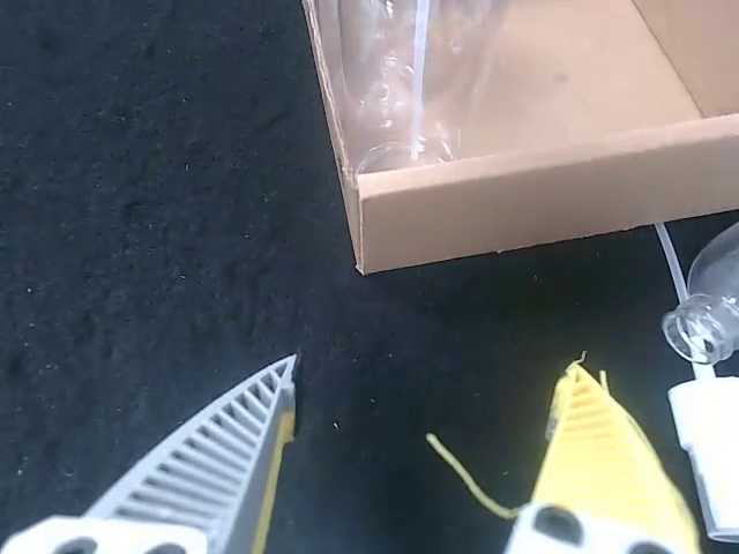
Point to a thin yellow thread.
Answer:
[462, 476]

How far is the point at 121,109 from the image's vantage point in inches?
8.63

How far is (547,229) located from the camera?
18.0cm

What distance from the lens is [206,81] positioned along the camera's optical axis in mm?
225

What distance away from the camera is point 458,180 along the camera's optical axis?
0.459 feet

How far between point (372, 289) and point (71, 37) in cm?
18.2

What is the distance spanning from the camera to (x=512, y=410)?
166 millimetres

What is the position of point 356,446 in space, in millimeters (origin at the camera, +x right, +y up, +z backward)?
(0, -54, -163)

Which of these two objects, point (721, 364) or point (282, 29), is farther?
point (282, 29)

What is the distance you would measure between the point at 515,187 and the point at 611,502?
3.51 inches

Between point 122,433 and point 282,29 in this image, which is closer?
point 122,433

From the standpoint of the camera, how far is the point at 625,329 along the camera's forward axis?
0.177 m

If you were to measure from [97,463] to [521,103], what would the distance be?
0.673 ft

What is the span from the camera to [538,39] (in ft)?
0.766

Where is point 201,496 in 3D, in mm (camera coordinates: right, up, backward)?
(-25, -36, -84)

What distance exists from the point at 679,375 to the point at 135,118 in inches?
8.77

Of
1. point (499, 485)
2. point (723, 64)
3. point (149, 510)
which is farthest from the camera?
point (723, 64)

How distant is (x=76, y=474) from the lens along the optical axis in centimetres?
16.1
